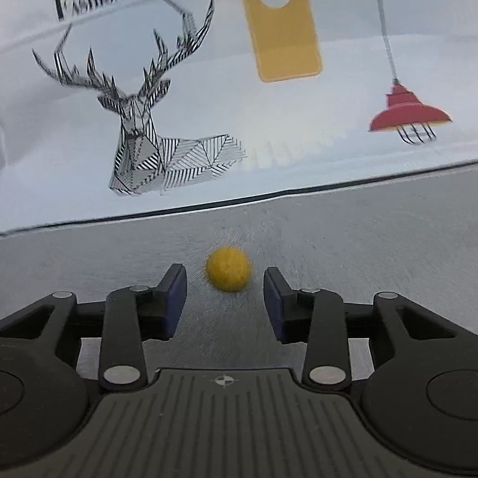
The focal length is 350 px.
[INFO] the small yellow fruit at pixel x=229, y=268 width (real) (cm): 2.9
